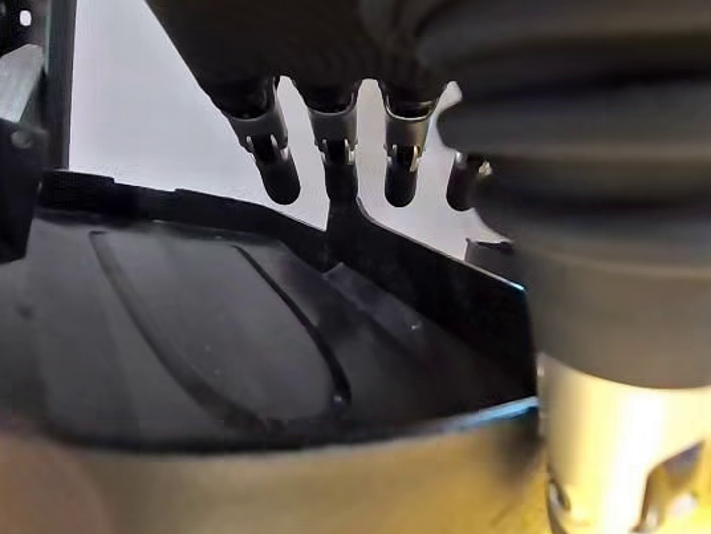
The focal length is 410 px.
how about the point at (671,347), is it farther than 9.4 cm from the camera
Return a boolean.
False

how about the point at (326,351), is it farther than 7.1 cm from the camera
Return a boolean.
True

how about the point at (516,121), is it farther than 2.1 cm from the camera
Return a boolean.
True

